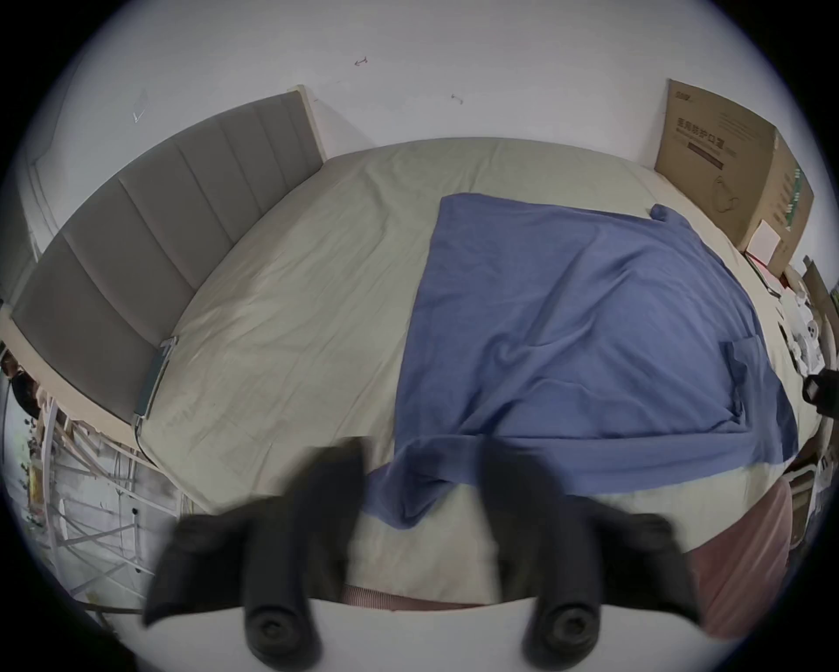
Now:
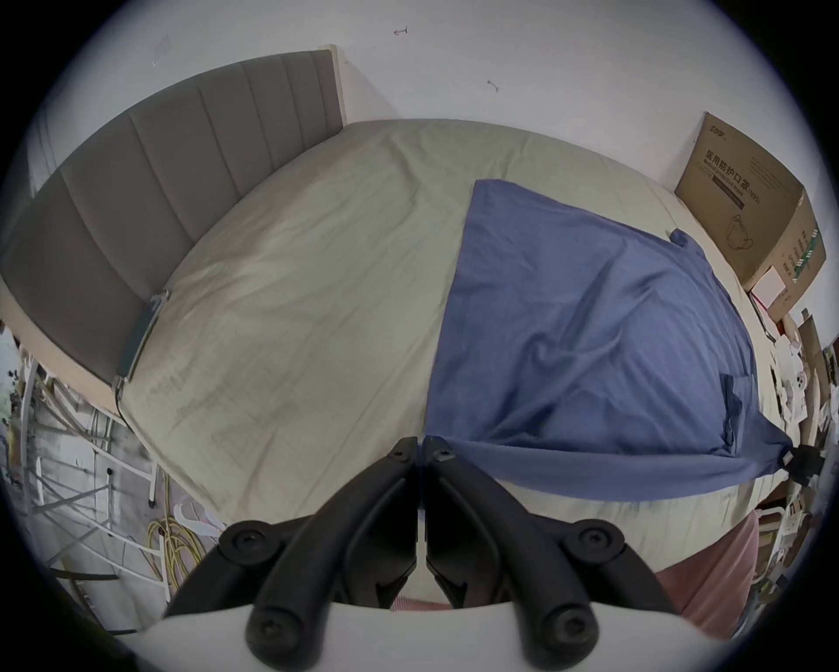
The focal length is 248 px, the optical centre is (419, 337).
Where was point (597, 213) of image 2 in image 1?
[567, 206]
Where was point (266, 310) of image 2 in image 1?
[260, 345]
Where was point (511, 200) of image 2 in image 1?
[475, 210]
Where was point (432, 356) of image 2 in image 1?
[400, 368]
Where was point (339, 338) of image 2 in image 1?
[320, 362]
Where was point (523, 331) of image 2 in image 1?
[485, 334]
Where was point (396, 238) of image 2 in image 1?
[369, 265]
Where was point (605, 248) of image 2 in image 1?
[576, 238]
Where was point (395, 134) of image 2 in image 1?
[370, 165]
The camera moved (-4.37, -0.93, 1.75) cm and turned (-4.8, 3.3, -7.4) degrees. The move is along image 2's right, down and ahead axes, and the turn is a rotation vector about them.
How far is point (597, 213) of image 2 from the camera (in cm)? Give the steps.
In image 1: (567, 206)
Lens distortion: too large to triangulate
Depth: about 34.6 cm
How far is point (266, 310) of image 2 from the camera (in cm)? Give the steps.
In image 1: (260, 345)
Lens distortion: too large to triangulate
Depth: about 24.1 cm
